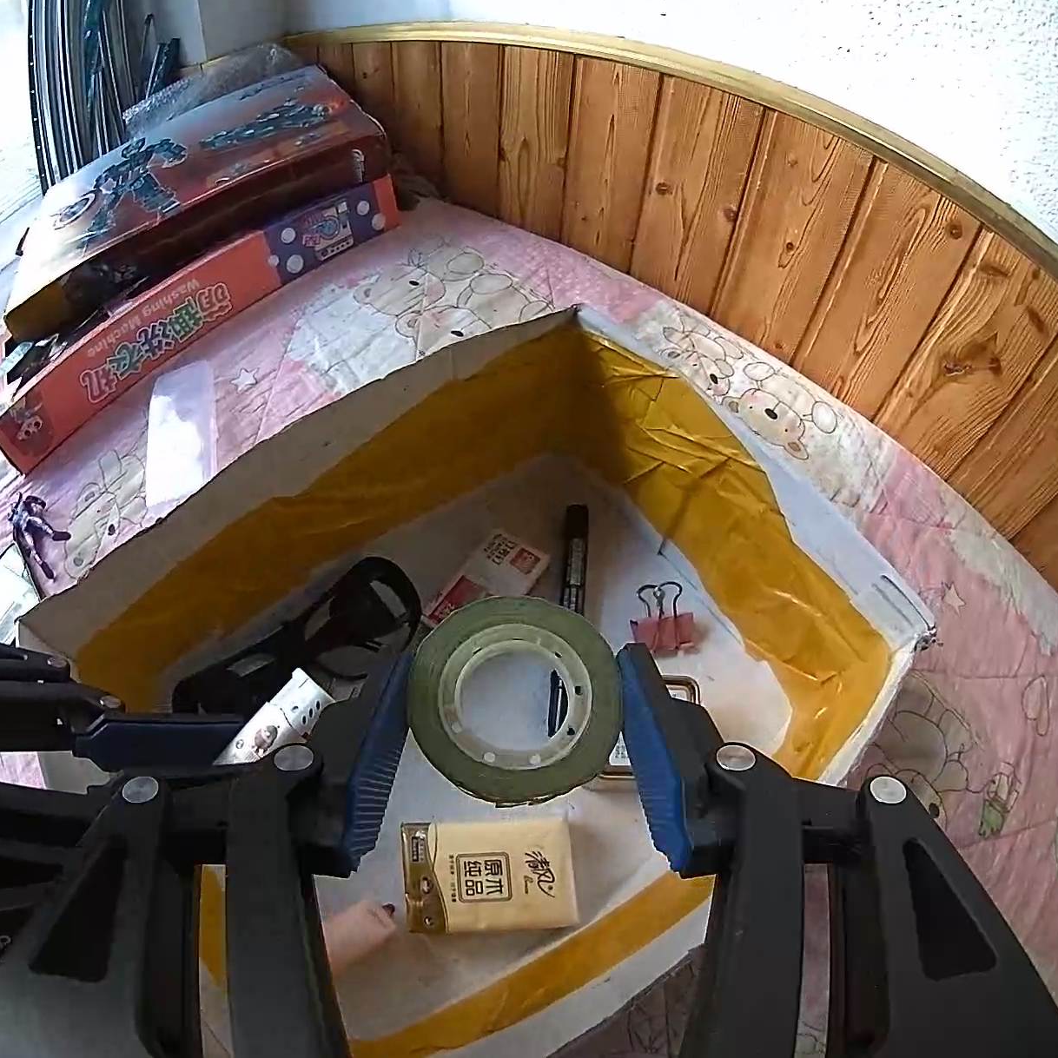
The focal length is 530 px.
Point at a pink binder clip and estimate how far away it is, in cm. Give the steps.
Location: (665, 632)
Edge pixels: (656, 585), (667, 653)
Size in the image = sqrt((667 - 656)^2 + (653 - 585)^2) = 69 px
True size: about 3.7 cm
Depth = focal length * true size / size in the image = 530 * 3.7 / 69 = 28.4 cm
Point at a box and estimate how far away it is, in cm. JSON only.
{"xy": [154, 327], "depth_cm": 35.6}
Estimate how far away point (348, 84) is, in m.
0.464
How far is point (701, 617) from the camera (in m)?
0.269
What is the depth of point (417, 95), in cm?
43.6
